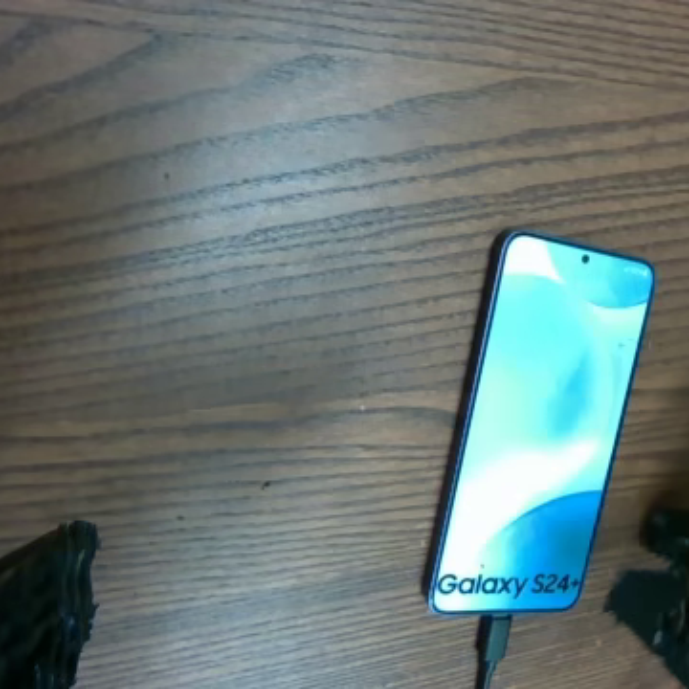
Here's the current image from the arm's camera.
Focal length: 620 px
[request] Give me the longest visible dimension of the phone near (571, 289).
(1) 8.2 cm
(2) 15.5 cm
[reply] 2
[request] If I'm looking through this camera, how far away is the phone near (571, 289)?
(1) 24.6 cm
(2) 50.3 cm
[reply] 1
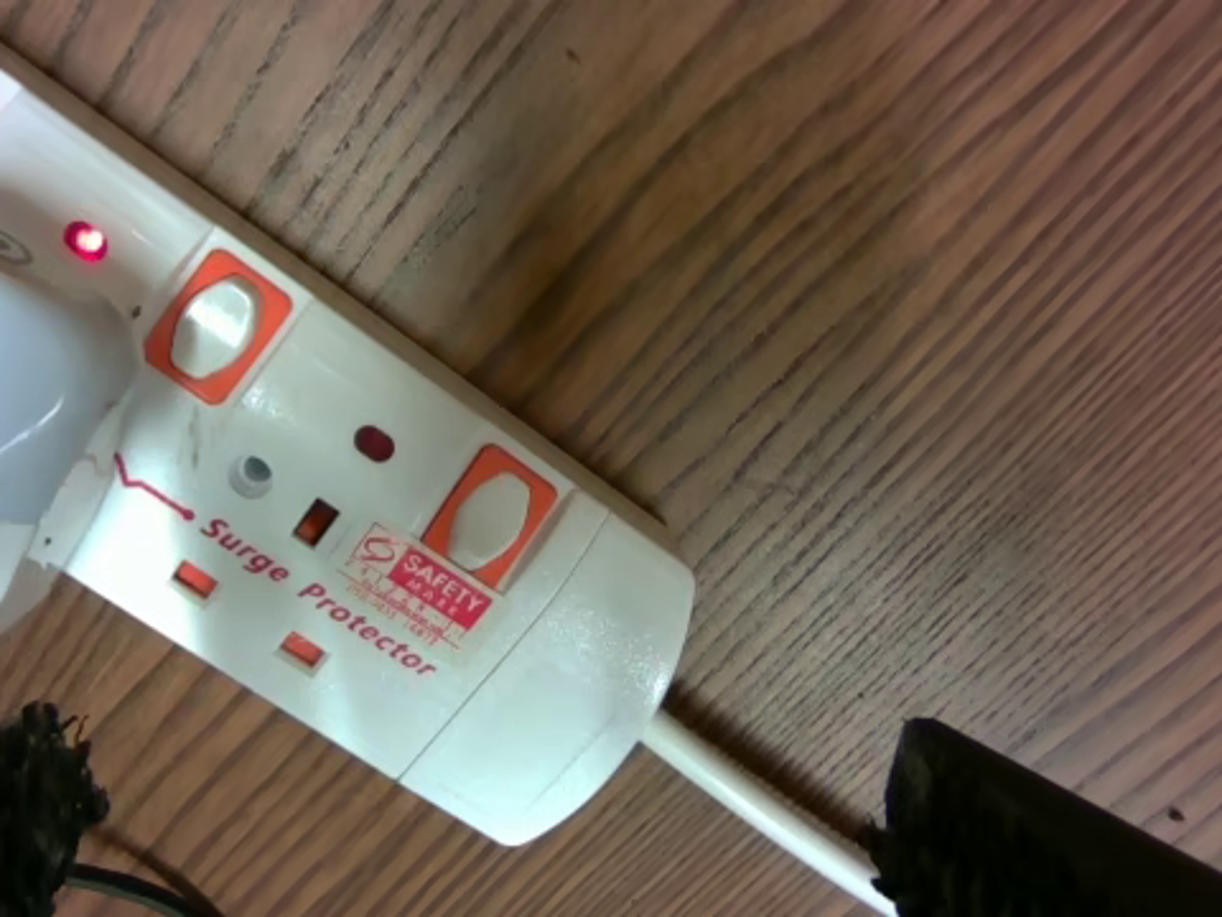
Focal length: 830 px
[request] If I'm looking through this camera, how far away is the small red light near (82, 238)?
(1) 8.4 cm
(2) 12.7 cm
(3) 19.4 cm
[reply] 2
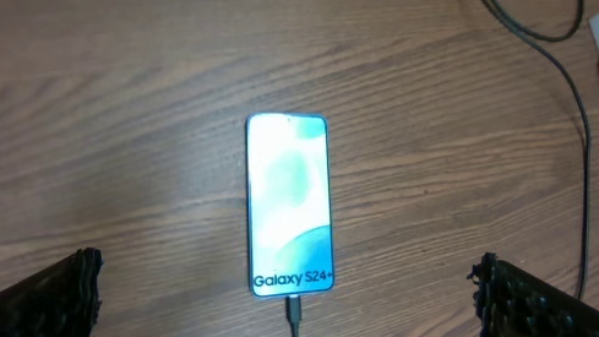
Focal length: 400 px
[request] If I'm looking through this camera, how far away is the phone near (289, 210)?
(1) 35.1 cm
(2) 22.7 cm
[reply] 1
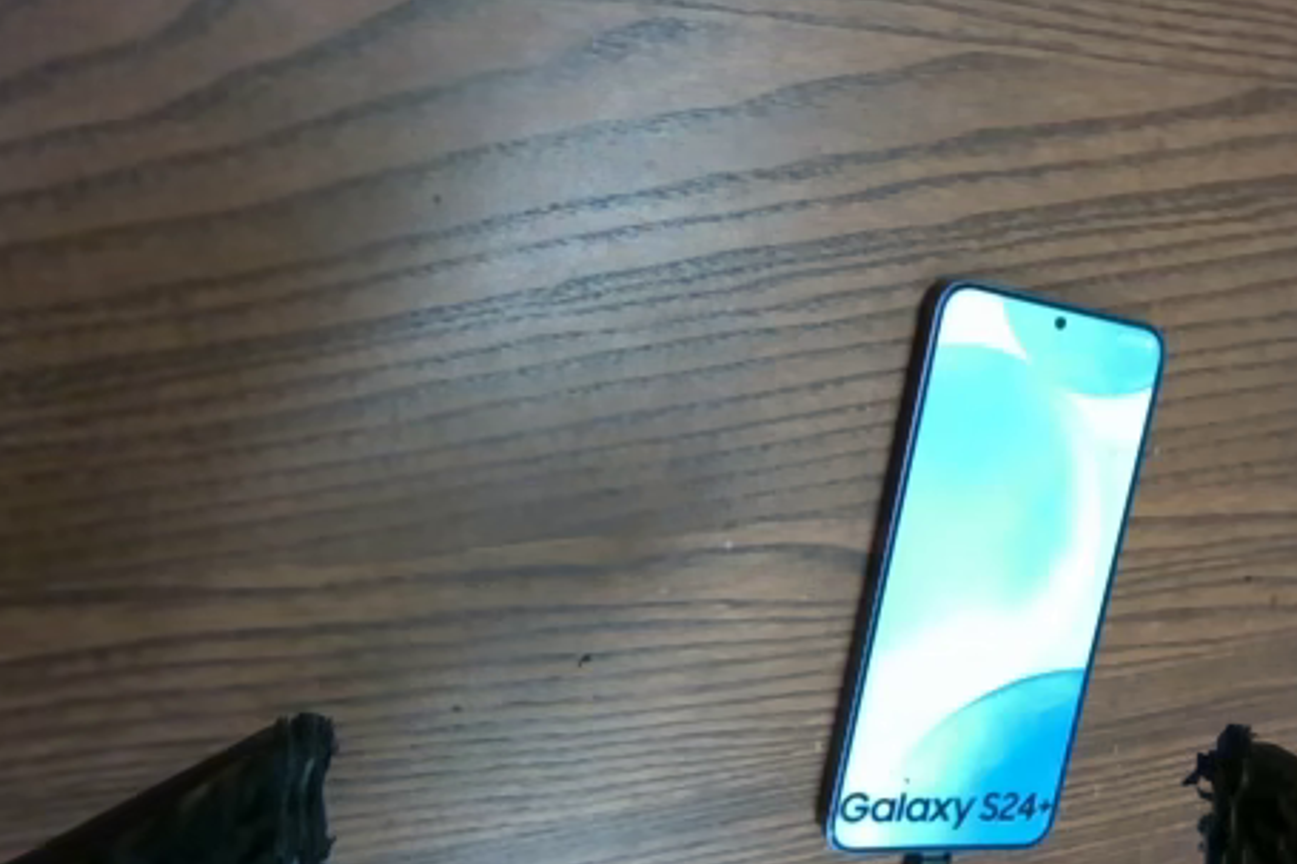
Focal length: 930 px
[request] If I'm looking through this camera, how far away is the phone near (1039, 369)?
(1) 24.6 cm
(2) 12.3 cm
(3) 6.1 cm
[reply] 1
